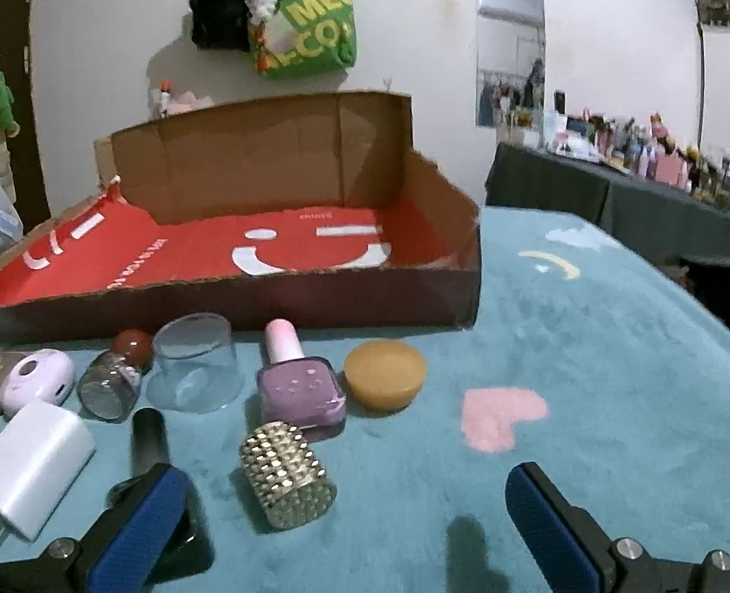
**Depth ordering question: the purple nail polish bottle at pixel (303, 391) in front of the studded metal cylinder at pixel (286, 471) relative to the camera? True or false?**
false

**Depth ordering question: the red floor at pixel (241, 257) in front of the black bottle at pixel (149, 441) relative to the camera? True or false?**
false

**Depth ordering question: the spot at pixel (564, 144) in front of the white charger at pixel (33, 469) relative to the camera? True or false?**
false

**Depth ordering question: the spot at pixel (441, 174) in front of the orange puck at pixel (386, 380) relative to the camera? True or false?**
false

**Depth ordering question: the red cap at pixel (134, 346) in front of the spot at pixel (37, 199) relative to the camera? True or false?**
true

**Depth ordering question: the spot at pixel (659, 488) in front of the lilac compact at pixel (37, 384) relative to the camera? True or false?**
true

